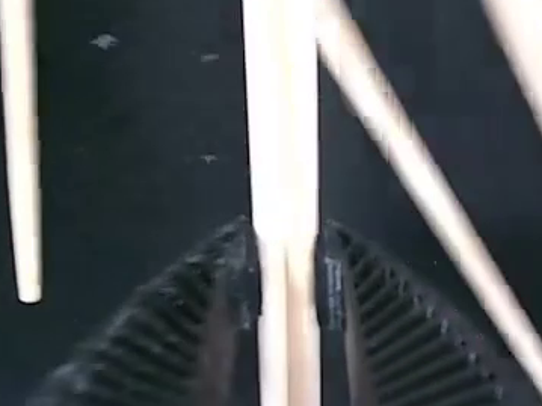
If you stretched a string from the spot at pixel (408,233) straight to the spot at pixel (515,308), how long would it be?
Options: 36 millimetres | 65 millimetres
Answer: 36 millimetres
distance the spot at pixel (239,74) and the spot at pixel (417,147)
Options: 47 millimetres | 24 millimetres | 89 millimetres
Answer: 47 millimetres
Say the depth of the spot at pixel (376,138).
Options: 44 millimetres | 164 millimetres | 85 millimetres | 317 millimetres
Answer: 164 millimetres
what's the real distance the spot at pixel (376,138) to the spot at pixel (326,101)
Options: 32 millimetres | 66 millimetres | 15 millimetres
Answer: 15 millimetres
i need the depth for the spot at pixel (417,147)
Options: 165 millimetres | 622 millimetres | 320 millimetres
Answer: 165 millimetres
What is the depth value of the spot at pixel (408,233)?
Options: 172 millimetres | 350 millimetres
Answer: 172 millimetres
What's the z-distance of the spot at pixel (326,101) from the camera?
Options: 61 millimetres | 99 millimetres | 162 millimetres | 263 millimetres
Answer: 162 millimetres
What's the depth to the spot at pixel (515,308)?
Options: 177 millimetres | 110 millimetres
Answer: 177 millimetres
